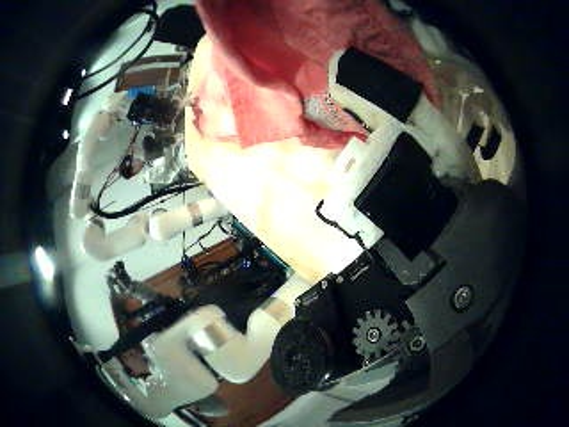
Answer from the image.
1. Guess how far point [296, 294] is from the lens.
10.8 in
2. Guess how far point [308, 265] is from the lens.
11.2 in
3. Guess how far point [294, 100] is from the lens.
6.4 in
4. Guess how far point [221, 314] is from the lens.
9.2 in
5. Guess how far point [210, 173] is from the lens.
18.5 in
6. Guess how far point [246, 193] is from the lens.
13.8 in
